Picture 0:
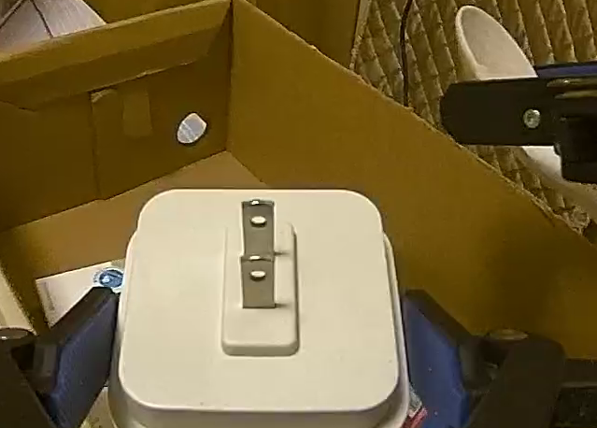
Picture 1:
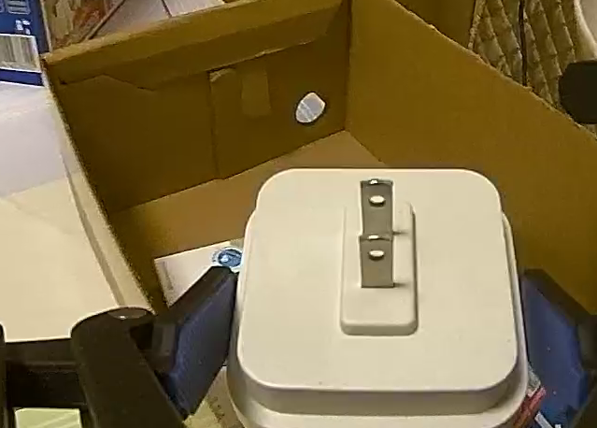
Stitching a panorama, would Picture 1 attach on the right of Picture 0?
no

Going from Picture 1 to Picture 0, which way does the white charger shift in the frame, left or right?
left

